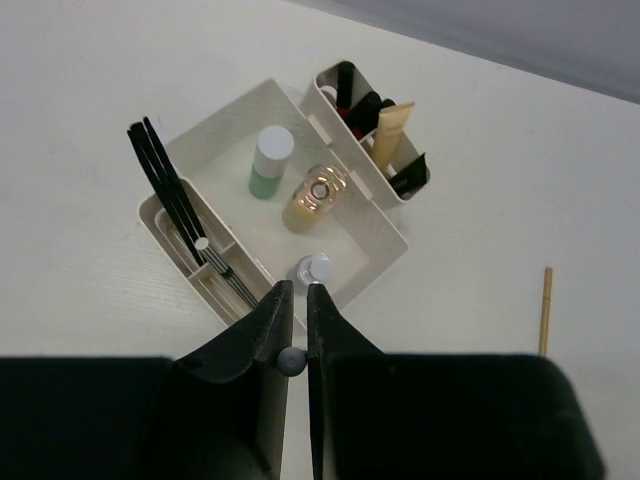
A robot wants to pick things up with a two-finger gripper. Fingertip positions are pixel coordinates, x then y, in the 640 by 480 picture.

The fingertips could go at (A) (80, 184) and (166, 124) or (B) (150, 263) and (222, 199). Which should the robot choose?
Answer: B

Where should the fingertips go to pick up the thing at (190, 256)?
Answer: [[150, 264], [227, 205]]

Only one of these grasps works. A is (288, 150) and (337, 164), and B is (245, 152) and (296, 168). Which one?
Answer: B

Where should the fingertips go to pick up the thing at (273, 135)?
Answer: [[243, 149], [299, 166]]

